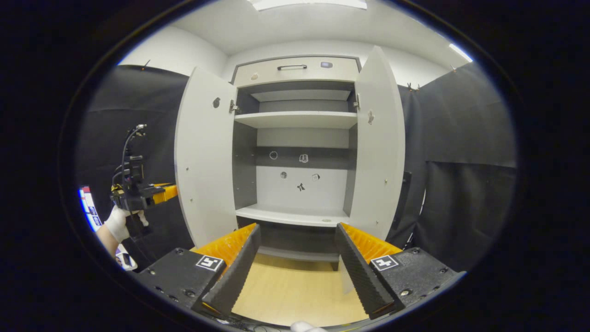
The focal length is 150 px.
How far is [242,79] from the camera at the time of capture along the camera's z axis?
0.35 m

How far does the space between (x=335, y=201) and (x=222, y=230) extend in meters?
0.48

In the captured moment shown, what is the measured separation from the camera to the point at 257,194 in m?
0.70

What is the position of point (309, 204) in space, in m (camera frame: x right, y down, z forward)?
(0.084, 0.126, 0.676)

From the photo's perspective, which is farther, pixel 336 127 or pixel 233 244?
pixel 336 127

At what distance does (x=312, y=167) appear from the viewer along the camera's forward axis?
2.085ft

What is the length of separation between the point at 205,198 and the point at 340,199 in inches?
21.04

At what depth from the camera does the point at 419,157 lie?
672 millimetres

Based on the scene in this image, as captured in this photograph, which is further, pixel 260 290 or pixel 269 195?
pixel 269 195

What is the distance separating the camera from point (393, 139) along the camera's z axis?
158 mm

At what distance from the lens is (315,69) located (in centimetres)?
30.8

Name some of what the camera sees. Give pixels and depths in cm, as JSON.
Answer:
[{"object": "cabinet", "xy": [299, 138], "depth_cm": 61.2}]

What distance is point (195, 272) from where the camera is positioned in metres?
0.05

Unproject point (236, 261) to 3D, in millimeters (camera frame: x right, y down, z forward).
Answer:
(-36, 61, 82)

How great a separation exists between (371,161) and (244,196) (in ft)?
1.56

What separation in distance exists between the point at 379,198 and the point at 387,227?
5.8cm

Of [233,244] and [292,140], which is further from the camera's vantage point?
[292,140]

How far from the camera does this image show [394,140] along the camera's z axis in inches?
6.15
